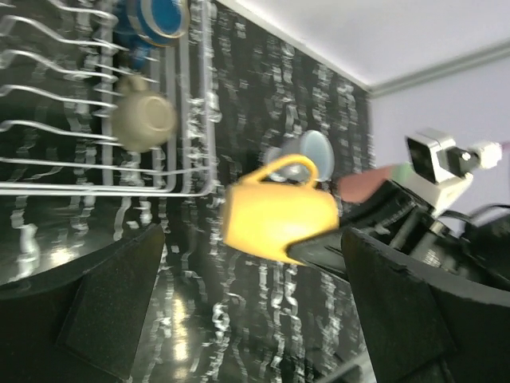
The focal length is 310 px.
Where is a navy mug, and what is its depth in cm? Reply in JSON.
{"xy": [149, 24], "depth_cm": 32.2}
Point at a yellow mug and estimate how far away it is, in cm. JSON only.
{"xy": [268, 215], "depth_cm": 28.7}
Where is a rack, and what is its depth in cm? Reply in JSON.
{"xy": [147, 177], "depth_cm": 41.0}
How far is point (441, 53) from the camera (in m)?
0.776
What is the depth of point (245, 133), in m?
0.544
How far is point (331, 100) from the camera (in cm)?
76.4
